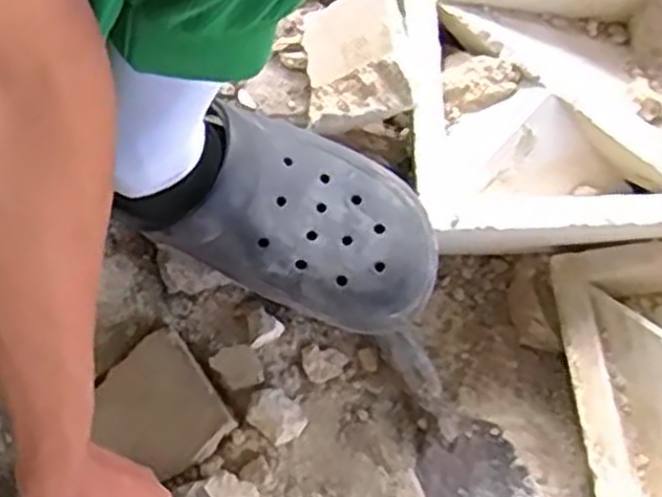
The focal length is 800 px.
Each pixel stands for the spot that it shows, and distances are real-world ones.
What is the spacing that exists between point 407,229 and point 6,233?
268 millimetres

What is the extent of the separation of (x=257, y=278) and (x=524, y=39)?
28.5cm

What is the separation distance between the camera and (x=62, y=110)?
0.29 m

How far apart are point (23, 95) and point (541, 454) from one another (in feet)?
1.50

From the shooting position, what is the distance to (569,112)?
1.899ft

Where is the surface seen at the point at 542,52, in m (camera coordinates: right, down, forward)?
(0.163, -0.153, 0.616)

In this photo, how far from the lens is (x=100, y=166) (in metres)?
0.32

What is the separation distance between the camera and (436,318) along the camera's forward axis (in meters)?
0.64

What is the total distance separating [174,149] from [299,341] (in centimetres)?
20.5

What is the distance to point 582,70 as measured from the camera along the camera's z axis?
61.6cm

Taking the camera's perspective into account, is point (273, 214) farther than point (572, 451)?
No

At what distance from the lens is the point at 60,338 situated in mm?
366

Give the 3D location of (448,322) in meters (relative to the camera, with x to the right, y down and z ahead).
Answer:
(0.087, 0.052, 0.639)

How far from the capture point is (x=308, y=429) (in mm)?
597

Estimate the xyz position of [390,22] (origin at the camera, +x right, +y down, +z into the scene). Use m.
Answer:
(0.044, -0.167, 0.573)

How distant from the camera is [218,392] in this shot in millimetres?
597

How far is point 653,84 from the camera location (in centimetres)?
61.1

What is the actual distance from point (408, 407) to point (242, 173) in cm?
22.4

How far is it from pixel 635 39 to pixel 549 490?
33.7 cm
